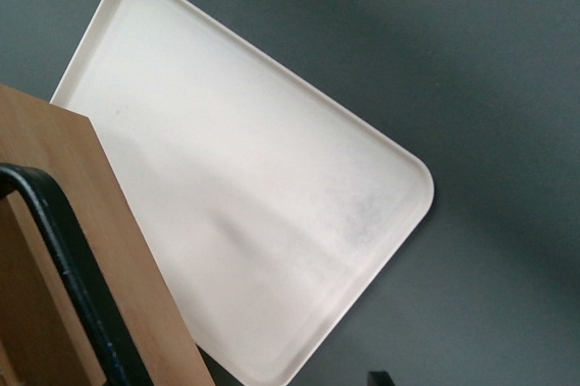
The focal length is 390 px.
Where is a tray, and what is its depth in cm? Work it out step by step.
Location: (272, 203)
Edges: (70, 62), (359, 294)
Span in the image = sqrt((359 - 70)**2 + (294 - 62)**2) = 371 px
True span ~ 38.4 cm
Distance from the camera = focal length * true span / span in the image = 390 * 38.4 / 371 = 40.4 cm
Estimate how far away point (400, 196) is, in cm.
34.7
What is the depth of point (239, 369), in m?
0.400
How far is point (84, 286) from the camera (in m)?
0.121
